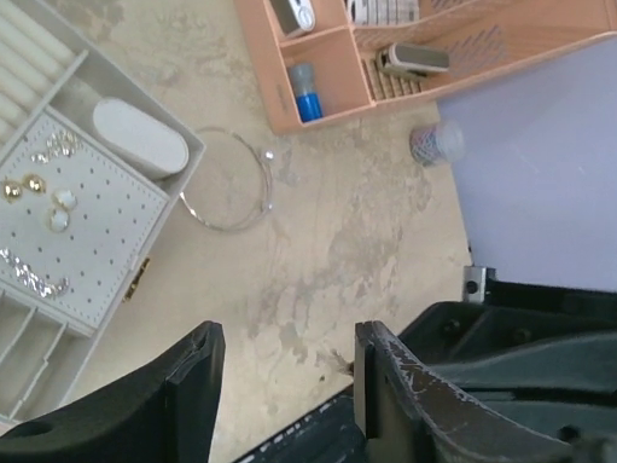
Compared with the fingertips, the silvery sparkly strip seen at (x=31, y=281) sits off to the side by 6.4 in to the left.
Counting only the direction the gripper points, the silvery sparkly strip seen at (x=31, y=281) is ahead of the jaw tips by 4.1 in.
